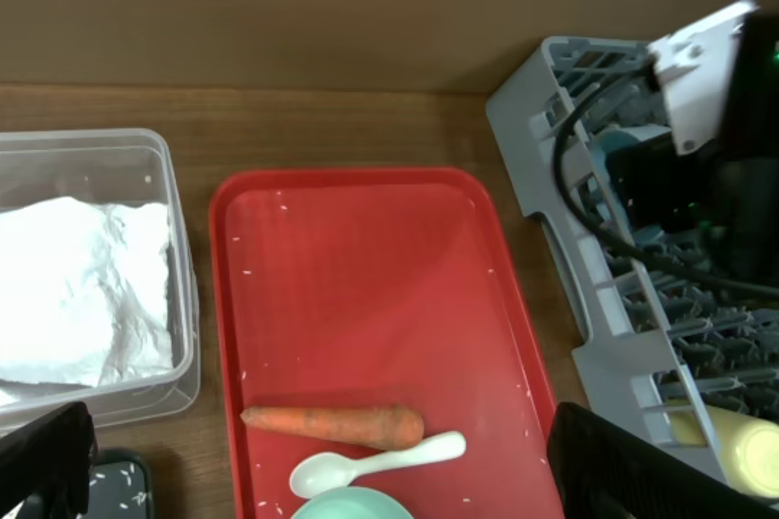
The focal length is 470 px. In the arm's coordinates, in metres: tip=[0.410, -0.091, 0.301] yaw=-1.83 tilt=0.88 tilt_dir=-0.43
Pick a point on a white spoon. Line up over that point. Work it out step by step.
White spoon: at (326, 470)
Where the gripper would land: (241, 451)
Error right in the picture ≈ 0.068 m
Error up in the picture ≈ -0.013 m
Picture right, in the arm's axes = (cos(yaw), sin(yaw)) = (cos(-1.83), sin(-1.83)) = (-0.256, -0.967)
Picture up, in the arm's axes = (-sin(yaw), cos(yaw)) = (0.967, -0.256)
Move = error right * picture right + error up * picture up = 0.068 * (-0.256, -0.967) + (-0.013) * (0.967, -0.256) = (-0.030, -0.062) m
Target = tip + move = (0.410, -0.091) + (-0.030, -0.062) = (0.380, -0.153) m
Length of the move = sqrt((-0.030)^2 + (-0.062)^2) = 0.069 m
Lined up already (within 0.02 m)? 0.069 >= 0.02, so no
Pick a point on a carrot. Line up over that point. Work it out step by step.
Carrot: at (380, 427)
Where the gripper would land: (241, 451)
Error right in the picture ≈ 0.105 m
Error up in the picture ≈ 0.020 m
Picture right, in the arm's axes = (cos(yaw), sin(yaw)) = (cos(-1.83), sin(-1.83)) = (-0.256, -0.967)
Picture up, in the arm's axes = (-sin(yaw), cos(yaw)) = (0.967, -0.256)
Move = error right * picture right + error up * picture up = 0.105 * (-0.256, -0.967) + 0.020 * (0.967, -0.256) = (-0.008, -0.107) m
Target = tip + move = (0.410, -0.091) + (-0.008, -0.107) = (0.402, -0.198) m
Length of the move = sqrt((-0.008)^2 + (-0.107)^2) = 0.107 m
Lined up already (within 0.02 m)? 0.107 >= 0.02, so no
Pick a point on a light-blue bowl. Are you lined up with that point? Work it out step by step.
Light-blue bowl: at (345, 498)
Where the gripper would land: (241, 451)
Error right in the picture ≈ 0.079 m
Error up in the picture ≈ -0.032 m
Picture right, in the arm's axes = (cos(yaw), sin(yaw)) = (cos(-1.83), sin(-1.83)) = (-0.256, -0.967)
Picture up, in the arm's axes = (-sin(yaw), cos(yaw)) = (0.967, -0.256)
Move = error right * picture right + error up * picture up = 0.079 * (-0.256, -0.967) + (-0.032) * (0.967, -0.256) = (-0.051, -0.068) m
Target = tip + move = (0.410, -0.091) + (-0.051, -0.068) = (0.359, -0.159) m
Length of the move = sqrt((-0.051)^2 + (-0.068)^2) = 0.085 m
Lined up (within 0.02 m)? 0.085 >= 0.02, so no
